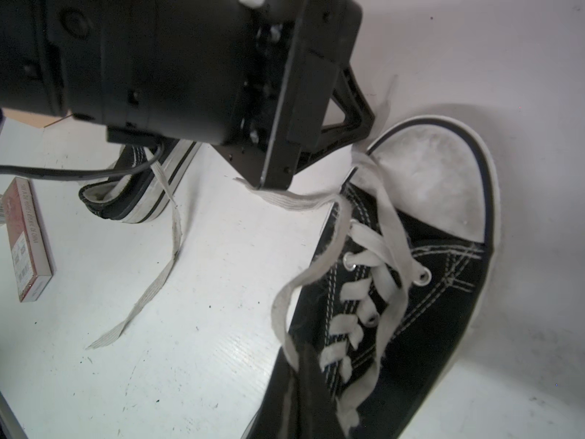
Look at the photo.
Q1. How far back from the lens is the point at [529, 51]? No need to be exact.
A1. 14 centimeters.

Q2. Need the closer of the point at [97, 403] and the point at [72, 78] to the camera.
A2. The point at [72, 78].

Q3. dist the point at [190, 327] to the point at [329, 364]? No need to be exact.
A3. 14 centimeters.

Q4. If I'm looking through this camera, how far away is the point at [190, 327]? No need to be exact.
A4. 21 centimeters.

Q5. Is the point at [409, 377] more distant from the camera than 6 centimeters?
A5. Yes.

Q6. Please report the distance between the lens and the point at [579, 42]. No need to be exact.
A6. 13 centimeters.

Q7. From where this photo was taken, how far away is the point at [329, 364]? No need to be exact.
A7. 12 centimeters.

